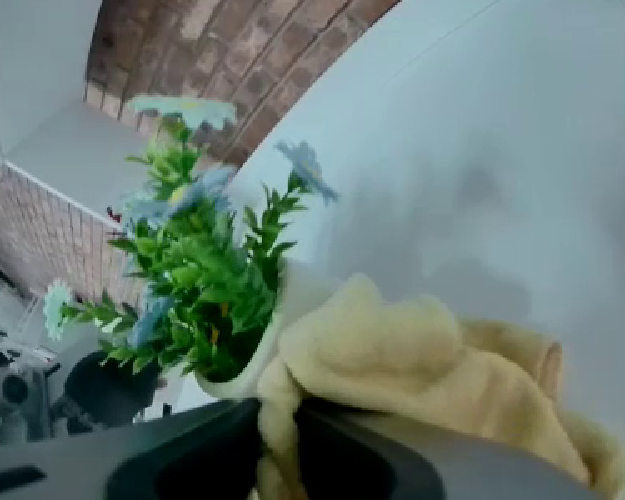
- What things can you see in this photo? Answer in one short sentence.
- I can see a cloth, a potted plant with flowers, a pale round-edged surface, a brick-patterned area and dark gripper jaws.
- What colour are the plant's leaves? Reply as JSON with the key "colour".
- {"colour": "green"}
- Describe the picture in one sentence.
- A gripper holds a yellow cloth over a pale surface, next to a white pot of green leaves and pale blue flowers, with brickwork in the background.
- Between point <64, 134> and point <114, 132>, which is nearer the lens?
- Point <64, 134>
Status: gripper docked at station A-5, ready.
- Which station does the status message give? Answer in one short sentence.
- The station is A-5.
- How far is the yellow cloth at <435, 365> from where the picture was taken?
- 9.6 centimetres
